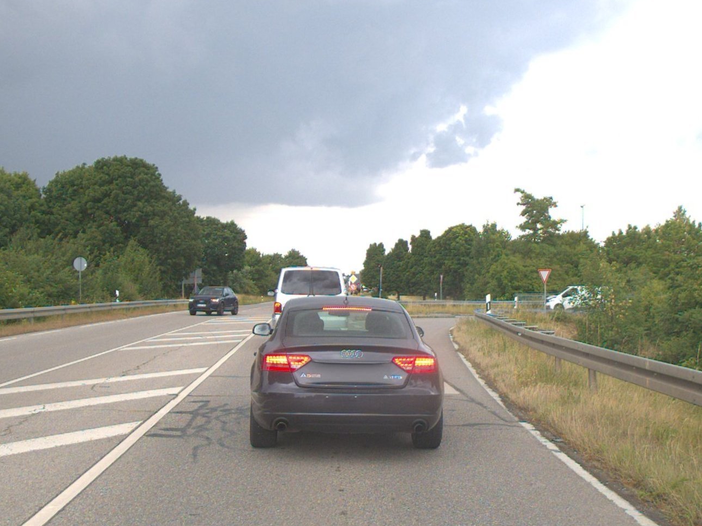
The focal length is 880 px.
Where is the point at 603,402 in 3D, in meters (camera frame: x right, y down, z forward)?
(2.76, 1.46, 9.66)

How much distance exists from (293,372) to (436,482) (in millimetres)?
1503

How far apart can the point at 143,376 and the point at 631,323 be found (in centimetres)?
2952

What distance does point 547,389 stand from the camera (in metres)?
11.4

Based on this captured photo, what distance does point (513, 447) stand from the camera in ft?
27.9

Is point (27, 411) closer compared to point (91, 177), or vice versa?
point (27, 411)

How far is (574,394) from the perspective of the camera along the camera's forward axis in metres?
10.8

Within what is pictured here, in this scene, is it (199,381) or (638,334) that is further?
(638,334)

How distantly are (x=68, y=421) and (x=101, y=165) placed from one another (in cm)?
7033

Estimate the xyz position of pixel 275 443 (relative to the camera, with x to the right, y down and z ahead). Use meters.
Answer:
(-0.69, 1.58, 8.05)

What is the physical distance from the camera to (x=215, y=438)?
875 centimetres

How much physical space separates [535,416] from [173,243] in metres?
63.5

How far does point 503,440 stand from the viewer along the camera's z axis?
891cm

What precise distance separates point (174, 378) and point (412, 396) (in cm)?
800

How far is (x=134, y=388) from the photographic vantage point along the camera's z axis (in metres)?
12.9

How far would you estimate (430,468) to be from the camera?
7.43m

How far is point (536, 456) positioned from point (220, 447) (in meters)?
2.94

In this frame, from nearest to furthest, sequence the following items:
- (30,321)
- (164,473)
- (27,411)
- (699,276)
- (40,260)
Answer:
(164,473)
(27,411)
(30,321)
(699,276)
(40,260)

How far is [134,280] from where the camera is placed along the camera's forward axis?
59.4m

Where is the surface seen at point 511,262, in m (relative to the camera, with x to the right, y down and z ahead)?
(13.22, -0.04, 72.80)

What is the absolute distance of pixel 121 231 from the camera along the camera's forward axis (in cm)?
7115

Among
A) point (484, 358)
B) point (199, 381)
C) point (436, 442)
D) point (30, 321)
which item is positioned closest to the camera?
point (436, 442)

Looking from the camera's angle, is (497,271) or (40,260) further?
(497,271)
